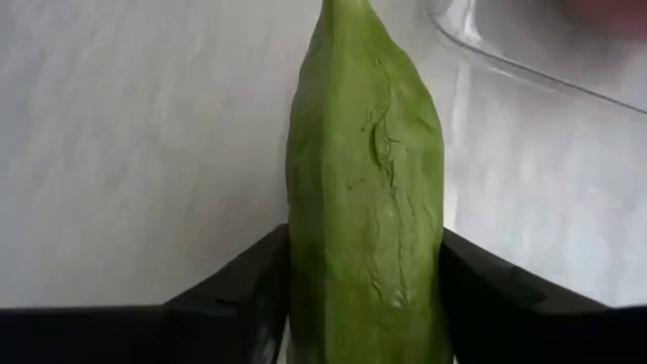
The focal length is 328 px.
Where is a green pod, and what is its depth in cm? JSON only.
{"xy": [366, 202], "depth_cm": 7.9}
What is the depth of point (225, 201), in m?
0.146
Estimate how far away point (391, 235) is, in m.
0.079
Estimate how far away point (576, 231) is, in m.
0.143
